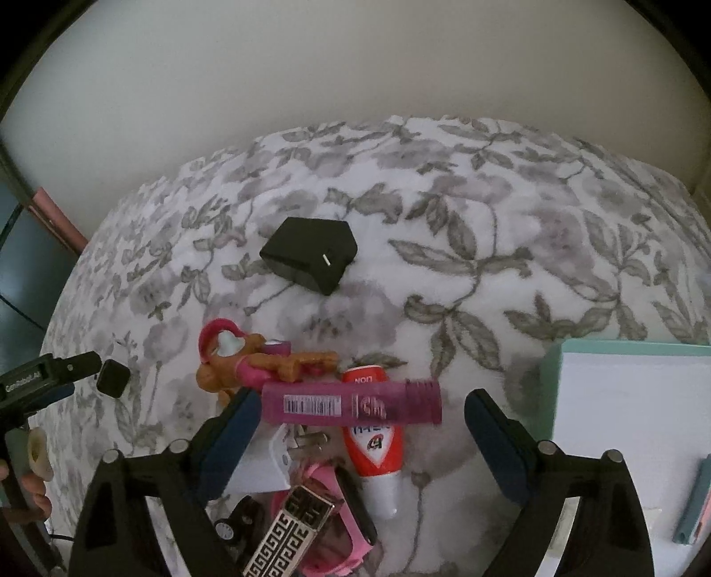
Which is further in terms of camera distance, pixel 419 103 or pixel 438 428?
pixel 419 103

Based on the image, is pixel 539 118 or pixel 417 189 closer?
pixel 417 189

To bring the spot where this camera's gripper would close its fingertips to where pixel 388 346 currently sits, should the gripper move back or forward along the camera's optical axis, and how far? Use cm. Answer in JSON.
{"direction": "forward", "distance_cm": 2.3}

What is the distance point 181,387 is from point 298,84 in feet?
1.326

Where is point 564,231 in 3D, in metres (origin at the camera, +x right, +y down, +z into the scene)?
(0.150, -0.060, 0.153)

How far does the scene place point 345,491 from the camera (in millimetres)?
108

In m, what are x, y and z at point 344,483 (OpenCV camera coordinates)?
(-0.008, 0.081, 0.112)

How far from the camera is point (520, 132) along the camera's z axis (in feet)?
0.743

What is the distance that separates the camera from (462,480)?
0.110 meters

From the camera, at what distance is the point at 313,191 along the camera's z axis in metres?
0.233

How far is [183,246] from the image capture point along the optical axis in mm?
252

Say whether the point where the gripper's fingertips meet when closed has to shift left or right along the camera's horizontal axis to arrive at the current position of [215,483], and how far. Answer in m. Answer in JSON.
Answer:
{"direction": "left", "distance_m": 0.045}

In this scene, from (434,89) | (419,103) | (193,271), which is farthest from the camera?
(419,103)

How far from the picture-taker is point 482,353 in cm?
13.8

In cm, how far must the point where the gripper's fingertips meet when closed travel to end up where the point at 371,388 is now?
1.6

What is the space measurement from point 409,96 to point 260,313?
33.3 centimetres

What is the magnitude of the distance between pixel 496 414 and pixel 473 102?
371mm

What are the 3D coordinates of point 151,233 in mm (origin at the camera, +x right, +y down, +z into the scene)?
(-306, -116, 301)

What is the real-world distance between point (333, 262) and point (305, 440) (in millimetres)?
106

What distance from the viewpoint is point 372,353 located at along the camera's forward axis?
0.152 metres

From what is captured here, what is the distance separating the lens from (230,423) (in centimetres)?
7.8

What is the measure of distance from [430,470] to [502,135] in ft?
1.058

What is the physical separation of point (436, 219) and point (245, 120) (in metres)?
0.390

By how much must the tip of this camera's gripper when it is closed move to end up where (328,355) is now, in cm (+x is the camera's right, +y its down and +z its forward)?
(-1.9, -1.3, 1.9)

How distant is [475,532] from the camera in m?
0.095

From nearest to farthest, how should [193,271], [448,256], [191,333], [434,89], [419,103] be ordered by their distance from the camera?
[448,256]
[191,333]
[193,271]
[434,89]
[419,103]
